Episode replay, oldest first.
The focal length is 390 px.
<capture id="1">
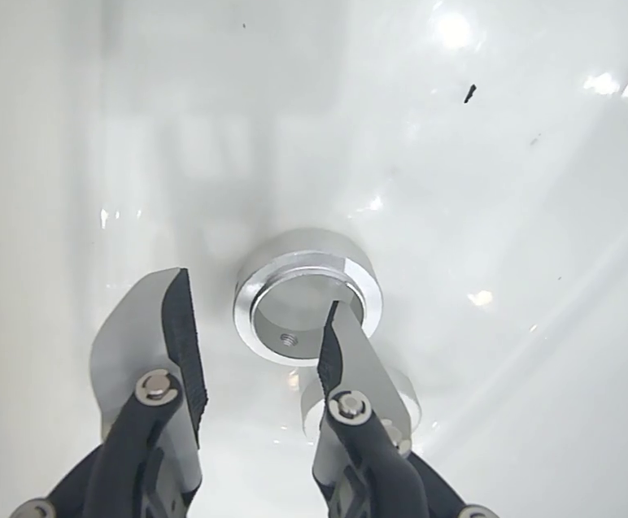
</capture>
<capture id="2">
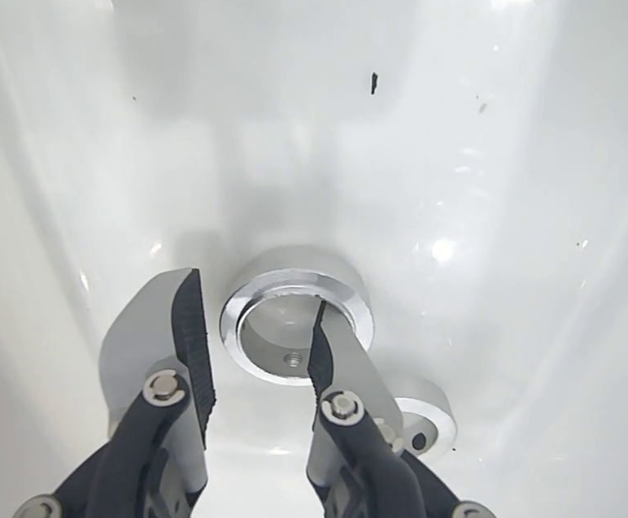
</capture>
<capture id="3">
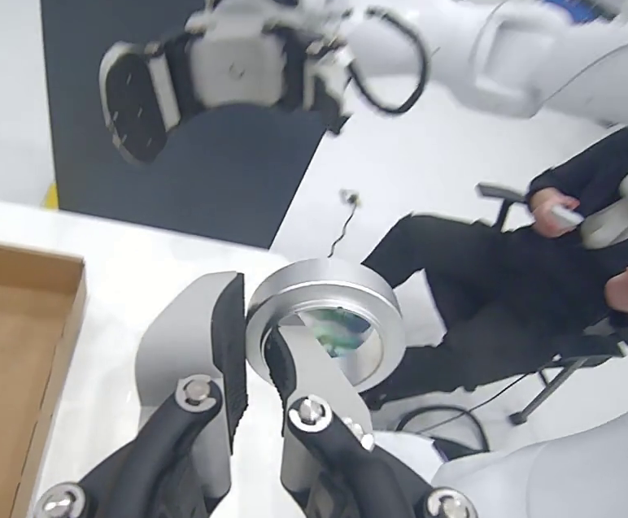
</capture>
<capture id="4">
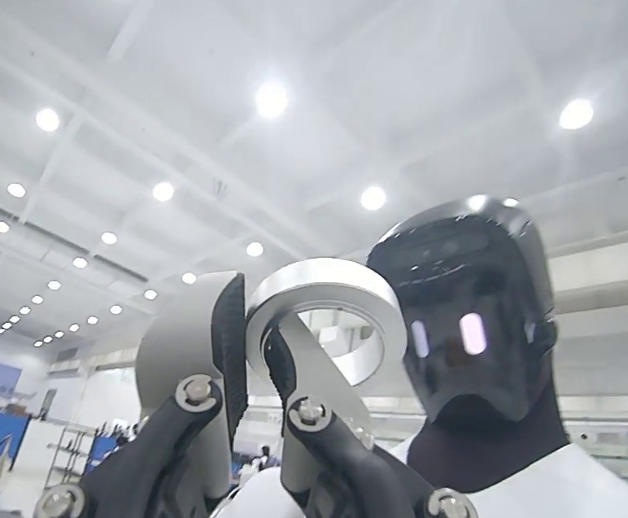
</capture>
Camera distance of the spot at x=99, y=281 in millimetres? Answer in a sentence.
By my estimate, the spot at x=99, y=281 is 7388 mm from the camera.
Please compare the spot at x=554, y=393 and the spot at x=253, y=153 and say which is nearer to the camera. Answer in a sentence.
Checking the spot at x=554, y=393 against the spot at x=253, y=153, the one with less depth is the spot at x=554, y=393.
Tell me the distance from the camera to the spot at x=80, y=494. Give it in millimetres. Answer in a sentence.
The z-distance from the camera to the spot at x=80, y=494 is 62 mm.
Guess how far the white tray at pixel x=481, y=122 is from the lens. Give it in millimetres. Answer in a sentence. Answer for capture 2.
The depth of the white tray at pixel x=481, y=122 is 109 mm.
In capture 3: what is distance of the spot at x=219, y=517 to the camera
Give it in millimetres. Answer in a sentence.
In camera coordinates, the spot at x=219, y=517 has a depth of 349 mm.
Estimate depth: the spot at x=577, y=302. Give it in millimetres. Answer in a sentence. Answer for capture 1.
Measured from the camera, the spot at x=577, y=302 is 161 mm away.
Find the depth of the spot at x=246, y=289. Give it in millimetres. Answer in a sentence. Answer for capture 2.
The camera is separated from the spot at x=246, y=289 by 121 mm.
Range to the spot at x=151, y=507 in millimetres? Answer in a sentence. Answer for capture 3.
From the lens, the spot at x=151, y=507 is about 62 mm away.
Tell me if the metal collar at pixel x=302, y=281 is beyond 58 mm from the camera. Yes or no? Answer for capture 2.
Yes
